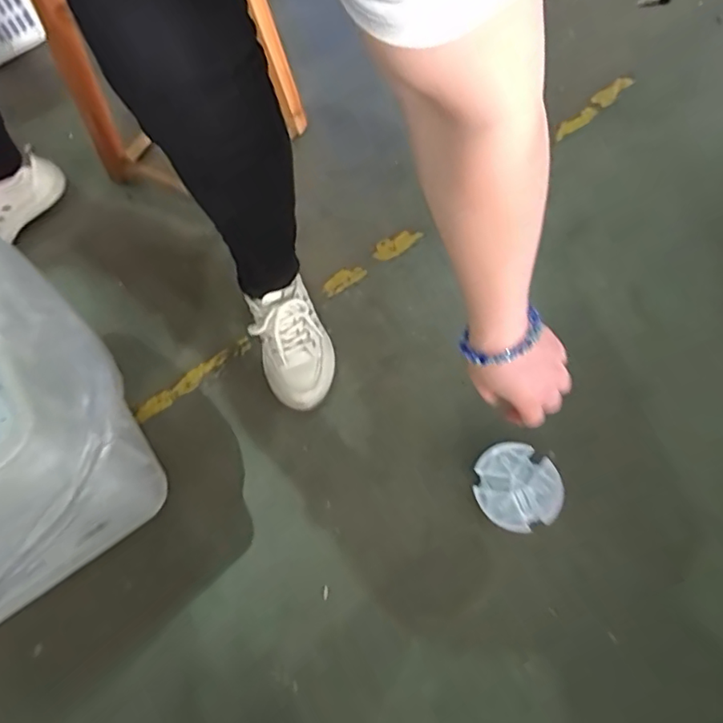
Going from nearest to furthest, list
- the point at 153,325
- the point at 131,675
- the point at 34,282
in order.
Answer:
the point at 34,282 < the point at 131,675 < the point at 153,325

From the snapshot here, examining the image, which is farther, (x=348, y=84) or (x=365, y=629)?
(x=348, y=84)

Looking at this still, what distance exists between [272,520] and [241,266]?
331mm

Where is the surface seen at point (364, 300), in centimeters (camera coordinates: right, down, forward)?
(0.4, -9.3, 84.3)

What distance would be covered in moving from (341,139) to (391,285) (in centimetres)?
38.6

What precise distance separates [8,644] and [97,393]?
1.154 feet

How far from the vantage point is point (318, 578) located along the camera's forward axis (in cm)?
68.2

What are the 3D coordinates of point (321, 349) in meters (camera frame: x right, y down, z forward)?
(-0.056, -0.017, 0.766)

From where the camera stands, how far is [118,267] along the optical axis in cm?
88.4

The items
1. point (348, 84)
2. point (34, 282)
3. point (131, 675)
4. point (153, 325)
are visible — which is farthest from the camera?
point (348, 84)

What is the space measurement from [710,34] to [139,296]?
1.151 metres

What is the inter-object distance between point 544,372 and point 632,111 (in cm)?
84.8

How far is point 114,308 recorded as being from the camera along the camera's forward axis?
2.808 feet

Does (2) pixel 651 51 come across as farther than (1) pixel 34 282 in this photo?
Yes

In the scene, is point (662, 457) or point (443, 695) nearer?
point (443, 695)

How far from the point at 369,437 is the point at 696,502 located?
0.421 meters

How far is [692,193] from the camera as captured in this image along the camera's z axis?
38.89 inches

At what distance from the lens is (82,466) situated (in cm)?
53.0

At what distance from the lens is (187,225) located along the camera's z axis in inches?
36.41

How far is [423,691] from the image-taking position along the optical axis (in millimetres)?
623

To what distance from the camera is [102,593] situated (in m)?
0.663

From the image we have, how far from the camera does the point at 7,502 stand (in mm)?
484

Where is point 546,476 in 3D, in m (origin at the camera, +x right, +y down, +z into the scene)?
(0.233, 0.145, 0.695)
